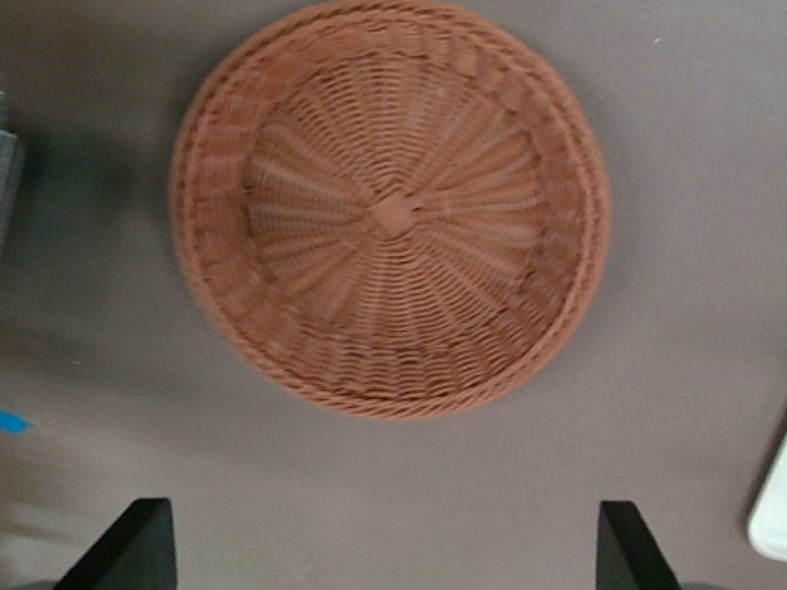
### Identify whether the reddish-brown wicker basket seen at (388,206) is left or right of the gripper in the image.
left

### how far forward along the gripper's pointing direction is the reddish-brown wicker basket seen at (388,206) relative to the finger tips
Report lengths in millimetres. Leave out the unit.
364

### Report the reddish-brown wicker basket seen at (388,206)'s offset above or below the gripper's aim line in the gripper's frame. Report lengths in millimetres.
45 up

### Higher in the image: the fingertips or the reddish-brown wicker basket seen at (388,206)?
the reddish-brown wicker basket seen at (388,206)

